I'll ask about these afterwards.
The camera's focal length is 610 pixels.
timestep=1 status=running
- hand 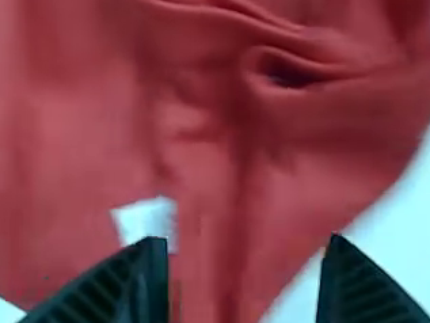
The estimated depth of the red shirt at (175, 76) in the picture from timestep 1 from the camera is 18.9 centimeters.
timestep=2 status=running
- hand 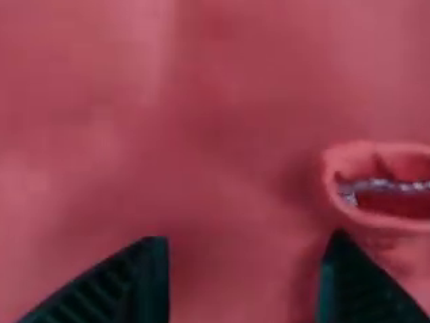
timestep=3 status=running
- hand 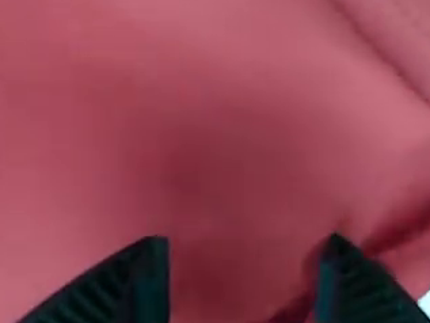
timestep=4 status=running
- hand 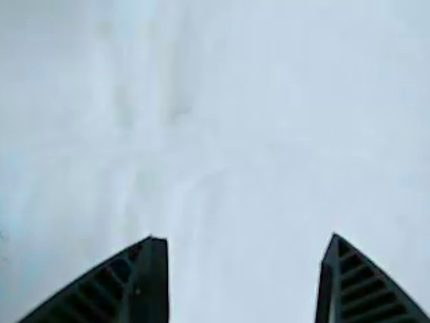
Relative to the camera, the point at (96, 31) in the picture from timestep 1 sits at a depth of 18.7 centimeters.
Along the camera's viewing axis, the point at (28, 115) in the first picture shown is 19.3 centimeters out.
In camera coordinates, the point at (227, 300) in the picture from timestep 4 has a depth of 22.6 centimeters.
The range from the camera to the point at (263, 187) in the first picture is 19.3 centimeters.
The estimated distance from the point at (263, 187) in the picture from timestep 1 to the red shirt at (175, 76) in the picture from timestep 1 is 4.4 centimeters.
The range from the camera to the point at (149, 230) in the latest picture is 21.8 centimeters.
